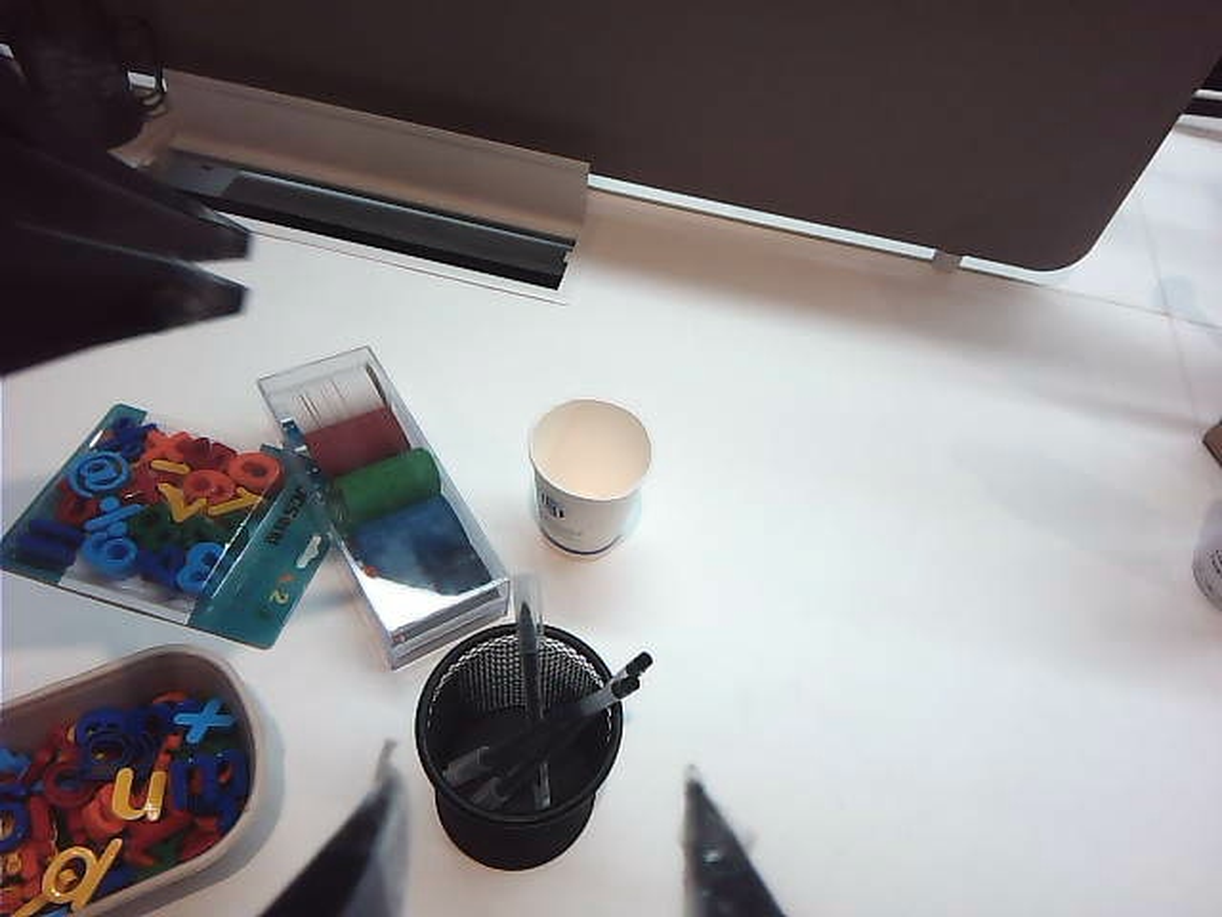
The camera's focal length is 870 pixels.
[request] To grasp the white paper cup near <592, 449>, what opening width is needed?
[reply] About 0.061 m.
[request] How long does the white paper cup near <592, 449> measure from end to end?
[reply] About 0.095 m.
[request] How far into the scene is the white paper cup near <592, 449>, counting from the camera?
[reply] About 0.506 m.
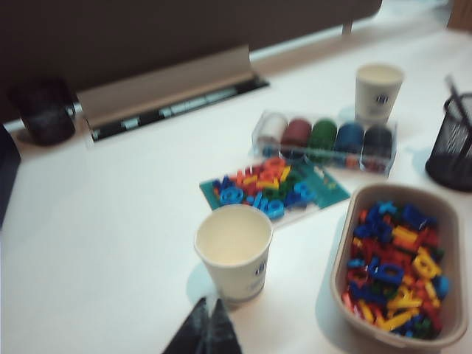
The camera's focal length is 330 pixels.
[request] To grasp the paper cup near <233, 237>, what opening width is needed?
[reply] About 0.068 m.
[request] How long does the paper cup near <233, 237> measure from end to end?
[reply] About 0.097 m.
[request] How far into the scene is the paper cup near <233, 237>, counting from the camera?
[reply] About 0.361 m.
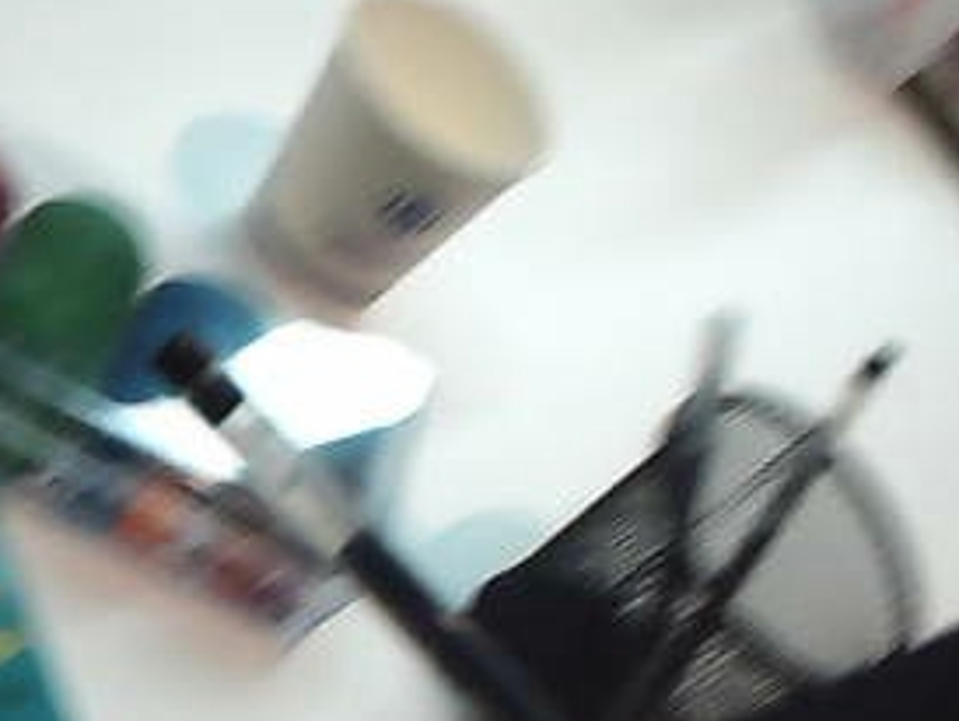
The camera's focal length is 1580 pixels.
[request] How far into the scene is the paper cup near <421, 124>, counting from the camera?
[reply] About 0.451 m.
